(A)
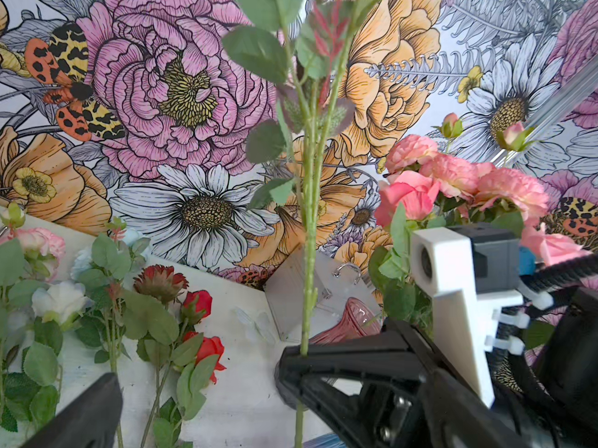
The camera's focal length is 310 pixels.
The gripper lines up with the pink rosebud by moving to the right.
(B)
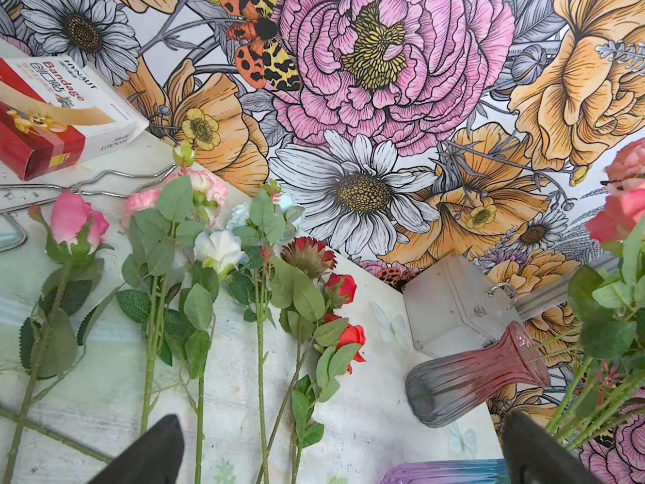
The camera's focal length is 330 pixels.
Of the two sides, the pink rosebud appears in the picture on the left.
